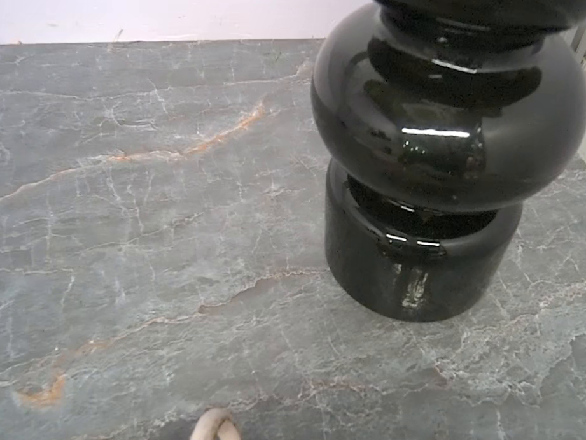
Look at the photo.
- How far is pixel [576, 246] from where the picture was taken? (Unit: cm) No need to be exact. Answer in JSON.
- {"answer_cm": 23}
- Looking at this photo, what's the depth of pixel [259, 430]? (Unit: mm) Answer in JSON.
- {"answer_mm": 169}
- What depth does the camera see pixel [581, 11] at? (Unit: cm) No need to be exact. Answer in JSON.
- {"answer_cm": 12}
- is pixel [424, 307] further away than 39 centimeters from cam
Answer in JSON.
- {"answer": false}
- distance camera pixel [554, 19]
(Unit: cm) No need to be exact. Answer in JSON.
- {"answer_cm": 12}
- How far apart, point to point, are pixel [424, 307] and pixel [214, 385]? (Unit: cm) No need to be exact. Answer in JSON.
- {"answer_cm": 10}
